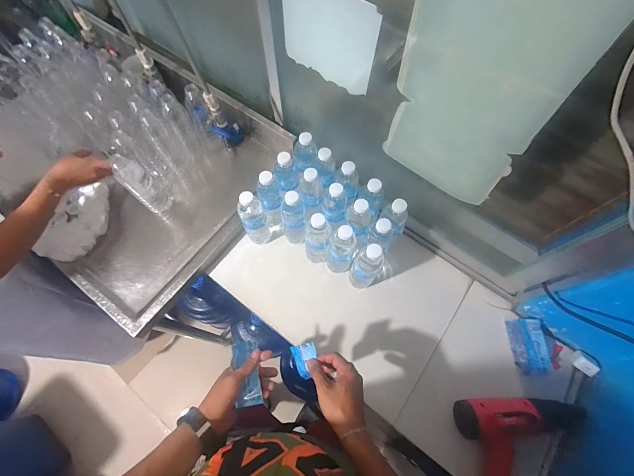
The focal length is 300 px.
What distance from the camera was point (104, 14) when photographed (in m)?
1.12

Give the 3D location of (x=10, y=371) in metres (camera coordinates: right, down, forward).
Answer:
(-1.517, 0.660, 1.497)

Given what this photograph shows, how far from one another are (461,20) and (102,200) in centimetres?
93.1

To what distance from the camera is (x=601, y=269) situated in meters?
0.56

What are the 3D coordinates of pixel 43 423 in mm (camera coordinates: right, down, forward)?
(-1307, 887, 1443)

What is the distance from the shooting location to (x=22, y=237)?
654 mm

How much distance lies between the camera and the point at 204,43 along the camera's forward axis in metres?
0.89

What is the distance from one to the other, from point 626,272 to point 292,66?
0.76 meters

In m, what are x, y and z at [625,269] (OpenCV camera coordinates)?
(0.533, 0.054, 0.521)

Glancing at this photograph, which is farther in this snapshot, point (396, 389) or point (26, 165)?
point (26, 165)

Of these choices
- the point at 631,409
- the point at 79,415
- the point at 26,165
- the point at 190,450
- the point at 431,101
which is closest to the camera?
the point at 190,450

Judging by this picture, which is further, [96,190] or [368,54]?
[96,190]

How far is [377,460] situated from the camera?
17.62 inches

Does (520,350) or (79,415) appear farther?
(79,415)

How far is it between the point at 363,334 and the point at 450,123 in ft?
1.68

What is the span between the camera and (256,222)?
29.15 inches

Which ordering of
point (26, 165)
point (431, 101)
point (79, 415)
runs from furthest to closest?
point (79, 415) → point (26, 165) → point (431, 101)

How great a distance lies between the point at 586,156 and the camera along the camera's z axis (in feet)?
2.39

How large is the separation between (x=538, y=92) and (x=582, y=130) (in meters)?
0.35

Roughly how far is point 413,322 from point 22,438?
1823 millimetres

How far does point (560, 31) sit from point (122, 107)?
0.92 m

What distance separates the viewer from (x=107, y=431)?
1452 mm

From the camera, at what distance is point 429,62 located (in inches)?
18.76
